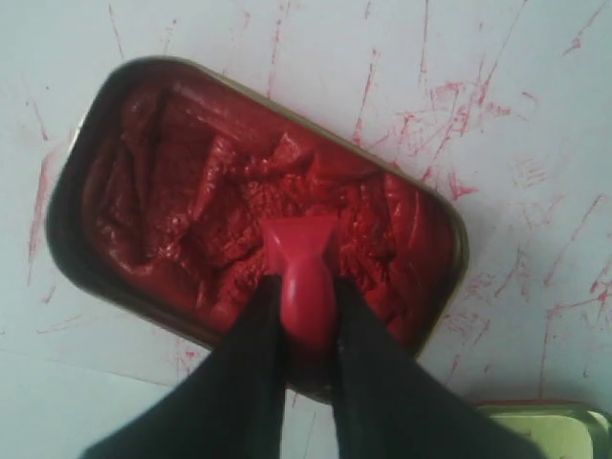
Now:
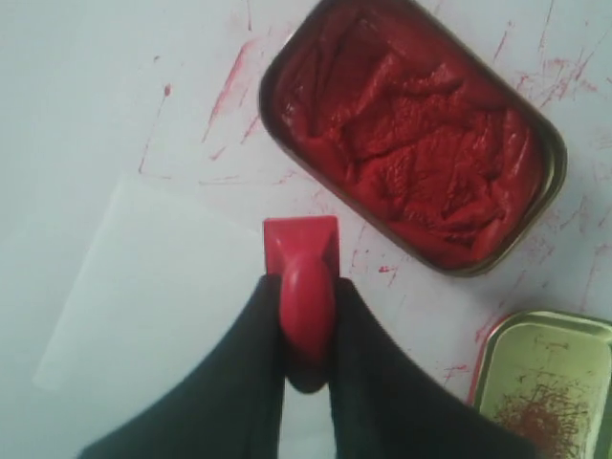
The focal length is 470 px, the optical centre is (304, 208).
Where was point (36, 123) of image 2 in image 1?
out of view
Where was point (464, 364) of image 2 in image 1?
out of view
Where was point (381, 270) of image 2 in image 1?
hidden
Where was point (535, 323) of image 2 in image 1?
hidden
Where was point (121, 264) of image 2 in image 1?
out of view
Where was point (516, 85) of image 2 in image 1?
[400, 131]
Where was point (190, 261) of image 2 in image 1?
[50, 426]
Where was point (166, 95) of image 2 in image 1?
out of view
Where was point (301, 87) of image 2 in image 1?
[115, 206]
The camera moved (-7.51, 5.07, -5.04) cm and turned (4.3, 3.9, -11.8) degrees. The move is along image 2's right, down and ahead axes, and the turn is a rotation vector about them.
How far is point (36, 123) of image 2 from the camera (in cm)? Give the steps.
Same point in image 1: out of view, so can't triangulate
Depth ≈ 22.1 cm
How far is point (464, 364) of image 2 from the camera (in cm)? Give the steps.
Same point in image 1: out of view, so can't triangulate
Depth ≈ 23.1 cm
